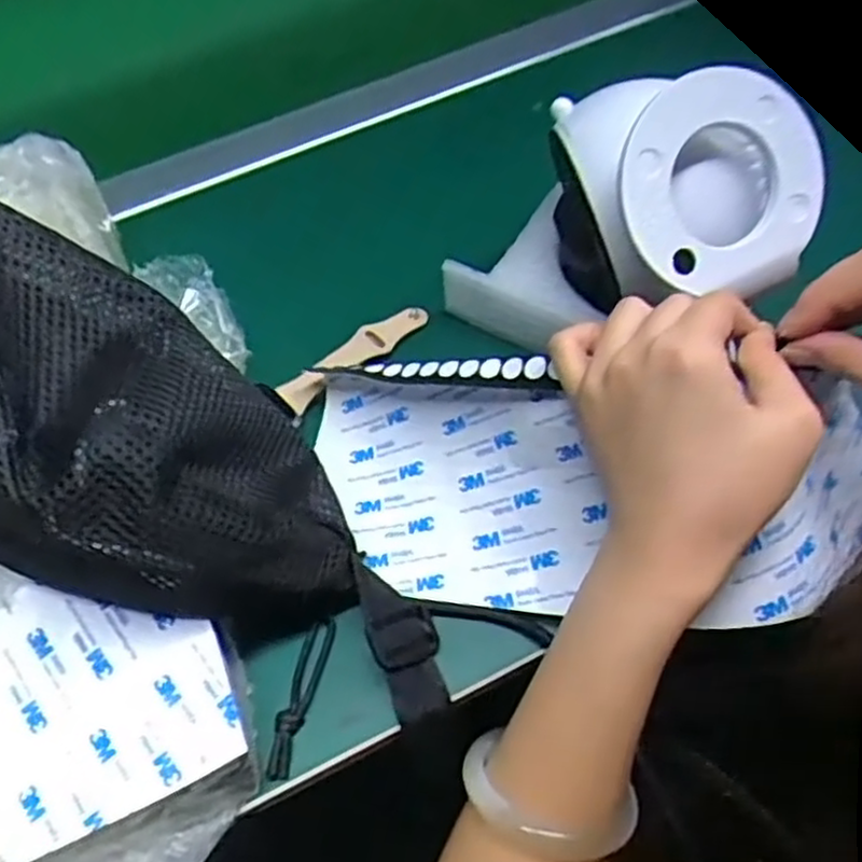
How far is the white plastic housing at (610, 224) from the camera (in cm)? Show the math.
Edges: (442, 265), (824, 168)
True size ≈ 17.5 cm
Apparent size = √((824 - 442)² + (265 - 168)²) = 394 px
Focal length ≈ 800 px
Distance from the camera = focal length · true size / apparent size = 800 · 17.5 / 394 = 35.5 cm
